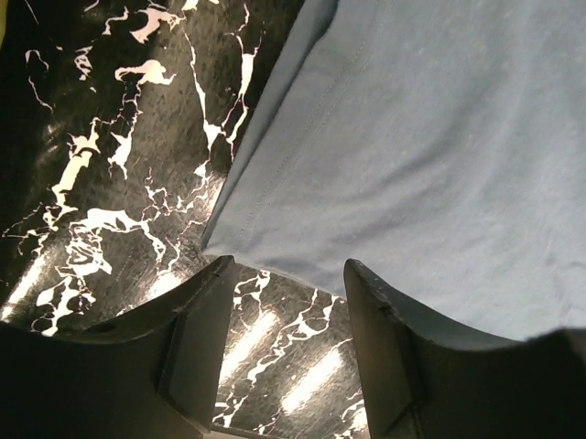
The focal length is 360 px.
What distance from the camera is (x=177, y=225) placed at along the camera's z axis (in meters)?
0.188

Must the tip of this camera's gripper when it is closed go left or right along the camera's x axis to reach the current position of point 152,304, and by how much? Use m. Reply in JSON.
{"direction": "left", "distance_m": 0.036}

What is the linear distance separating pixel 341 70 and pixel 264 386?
0.231 metres

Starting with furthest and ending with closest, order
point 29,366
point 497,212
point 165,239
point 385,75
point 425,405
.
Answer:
point 497,212 > point 165,239 > point 385,75 > point 425,405 > point 29,366

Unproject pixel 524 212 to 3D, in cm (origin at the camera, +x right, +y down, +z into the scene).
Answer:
(14.1, -0.6, 21.7)

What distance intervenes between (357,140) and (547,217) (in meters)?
0.140

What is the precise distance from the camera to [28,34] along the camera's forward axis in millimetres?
134

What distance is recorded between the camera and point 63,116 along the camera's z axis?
15.1cm

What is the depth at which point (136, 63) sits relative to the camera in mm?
145

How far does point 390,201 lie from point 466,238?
62mm

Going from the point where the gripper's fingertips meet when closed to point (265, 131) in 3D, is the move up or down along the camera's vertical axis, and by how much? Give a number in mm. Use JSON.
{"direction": "up", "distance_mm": 62}

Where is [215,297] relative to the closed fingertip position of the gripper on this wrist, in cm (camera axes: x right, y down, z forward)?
(-2.4, 0.5, -3.3)

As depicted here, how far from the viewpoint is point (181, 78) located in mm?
150

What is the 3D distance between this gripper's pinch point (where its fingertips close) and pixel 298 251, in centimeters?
5.9

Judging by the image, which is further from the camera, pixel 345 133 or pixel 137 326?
pixel 345 133

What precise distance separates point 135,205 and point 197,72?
0.073m

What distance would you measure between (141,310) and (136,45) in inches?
4.31

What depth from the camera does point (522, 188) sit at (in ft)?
0.680

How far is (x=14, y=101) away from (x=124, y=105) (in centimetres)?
4.3

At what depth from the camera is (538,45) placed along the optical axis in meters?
0.164

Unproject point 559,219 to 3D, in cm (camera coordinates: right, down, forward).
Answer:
(16.9, -0.2, 22.4)

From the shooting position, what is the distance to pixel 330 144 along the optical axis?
0.176 meters

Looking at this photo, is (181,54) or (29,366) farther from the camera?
(181,54)

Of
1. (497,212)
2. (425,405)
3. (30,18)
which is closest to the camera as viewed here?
(425,405)

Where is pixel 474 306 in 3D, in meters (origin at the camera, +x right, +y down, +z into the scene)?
(0.130, 0.061, 0.256)

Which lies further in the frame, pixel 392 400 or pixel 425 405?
pixel 392 400

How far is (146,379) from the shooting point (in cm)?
6.4
